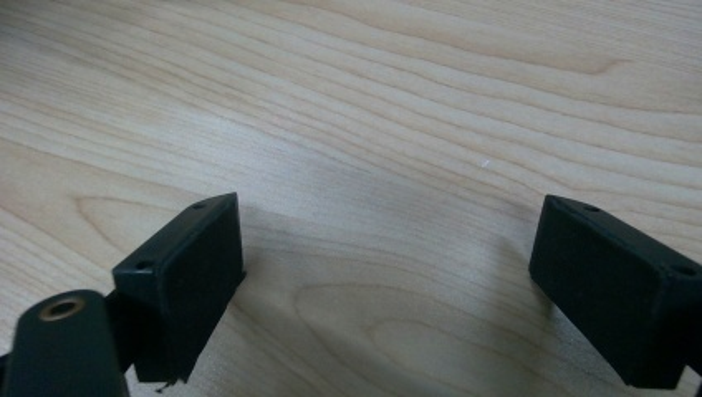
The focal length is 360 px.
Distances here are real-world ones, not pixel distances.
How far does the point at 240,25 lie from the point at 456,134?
99 millimetres

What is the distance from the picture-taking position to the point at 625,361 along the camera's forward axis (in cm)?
6.4

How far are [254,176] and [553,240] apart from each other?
0.09 m

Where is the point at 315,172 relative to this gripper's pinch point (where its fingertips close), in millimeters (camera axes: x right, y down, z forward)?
(-20, -17, 3)

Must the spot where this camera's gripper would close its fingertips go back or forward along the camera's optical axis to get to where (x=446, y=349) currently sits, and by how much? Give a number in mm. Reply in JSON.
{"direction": "back", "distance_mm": 22}

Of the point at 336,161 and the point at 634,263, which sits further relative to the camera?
the point at 336,161

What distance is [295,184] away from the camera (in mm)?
113

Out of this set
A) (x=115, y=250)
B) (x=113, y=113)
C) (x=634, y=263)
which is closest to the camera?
(x=634, y=263)

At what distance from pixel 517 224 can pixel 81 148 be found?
5.61 inches

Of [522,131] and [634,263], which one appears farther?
[522,131]

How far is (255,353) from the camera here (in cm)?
9.0

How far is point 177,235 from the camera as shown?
0.223 feet

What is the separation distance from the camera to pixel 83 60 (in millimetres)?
139

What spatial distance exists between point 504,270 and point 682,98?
9.9 cm

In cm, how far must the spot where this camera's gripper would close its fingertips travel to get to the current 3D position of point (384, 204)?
0.8

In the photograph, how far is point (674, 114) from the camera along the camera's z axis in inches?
4.92

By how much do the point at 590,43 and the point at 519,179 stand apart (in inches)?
2.98

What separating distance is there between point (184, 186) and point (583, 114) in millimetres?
137

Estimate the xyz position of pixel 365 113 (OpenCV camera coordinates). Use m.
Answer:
(0.005, -0.030, 0.126)

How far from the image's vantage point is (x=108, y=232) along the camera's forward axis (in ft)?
0.35

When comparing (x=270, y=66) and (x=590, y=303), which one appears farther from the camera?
(x=270, y=66)

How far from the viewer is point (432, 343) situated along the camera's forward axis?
0.299 feet

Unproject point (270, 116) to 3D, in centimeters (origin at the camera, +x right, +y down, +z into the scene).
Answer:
(-2.8, -2.9, 12.5)

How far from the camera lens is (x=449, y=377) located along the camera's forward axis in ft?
0.29

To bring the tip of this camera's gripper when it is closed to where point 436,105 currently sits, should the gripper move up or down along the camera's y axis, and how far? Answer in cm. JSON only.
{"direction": "up", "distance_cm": 4.2}

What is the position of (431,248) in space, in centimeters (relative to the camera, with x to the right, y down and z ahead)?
(2.3, 1.4, 10.3)

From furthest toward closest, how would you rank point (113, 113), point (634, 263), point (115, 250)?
point (113, 113), point (115, 250), point (634, 263)
